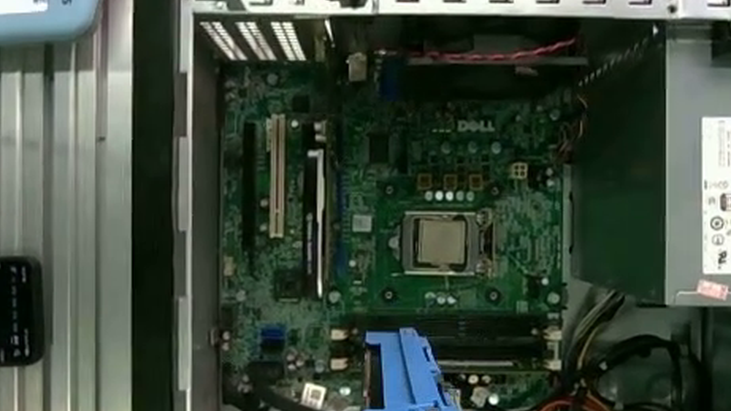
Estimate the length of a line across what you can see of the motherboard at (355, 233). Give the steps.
True size: about 24.0 cm
Opposite edges: (225, 231), (562, 237)
Apparent size = sqrt((562 - 225)^2 + (237 - 231)^2) = 337 px
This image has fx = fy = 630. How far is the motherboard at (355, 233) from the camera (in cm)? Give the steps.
Depth = focal length * true size / apparent size = 630 * 24.0 / 337 = 44.9 cm
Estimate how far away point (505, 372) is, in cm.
43.9
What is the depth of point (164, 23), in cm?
29.2
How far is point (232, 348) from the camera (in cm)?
44.3
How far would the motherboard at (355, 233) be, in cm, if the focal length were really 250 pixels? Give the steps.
Depth = focal length * true size / apparent size = 250 * 24.0 / 337 = 17.8 cm
